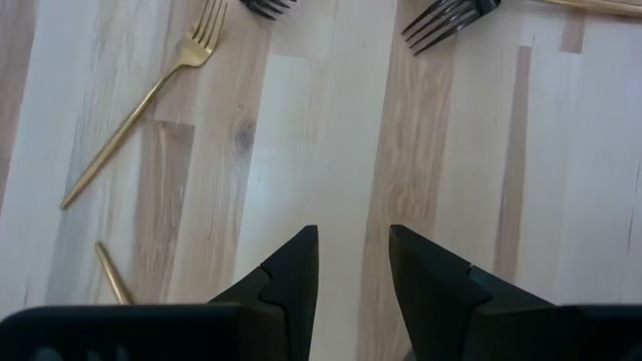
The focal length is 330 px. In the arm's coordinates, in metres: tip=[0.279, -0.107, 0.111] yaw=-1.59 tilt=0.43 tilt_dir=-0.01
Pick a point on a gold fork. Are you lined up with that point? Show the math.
Gold fork: at (194, 51)
Where the gripper would land: (339, 224)
Error right in the picture ≈ -0.105 m
Error up in the picture ≈ 0.125 m
Picture right, in the arm's axes = (cos(yaw), sin(yaw)) = (cos(-1.59), sin(-1.59)) = (-0.019, -1.000)
Picture up, in the arm's axes = (-sin(yaw), cos(yaw)) = (1.000, -0.019)
Move = error right · picture right + error up · picture up = -0.105 · (-0.019, -1.000) + 0.125 · (1.000, -0.019) = (0.127, 0.103) m
Goal = tip + move = (0.279, -0.107) + (0.127, 0.103) = (0.406, -0.004) m
Length of the move = √(0.127² + 0.103²) = 0.164 m
Lined up (within 0.02 m)? 0.164 ≥ 0.02, so no
